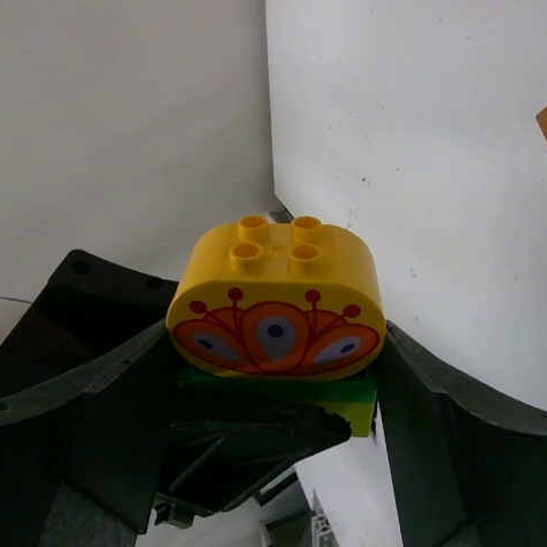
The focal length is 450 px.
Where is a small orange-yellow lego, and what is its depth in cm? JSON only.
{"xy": [277, 301], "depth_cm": 11.6}
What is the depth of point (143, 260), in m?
0.736
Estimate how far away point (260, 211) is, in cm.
76.2
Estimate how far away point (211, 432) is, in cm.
13.8
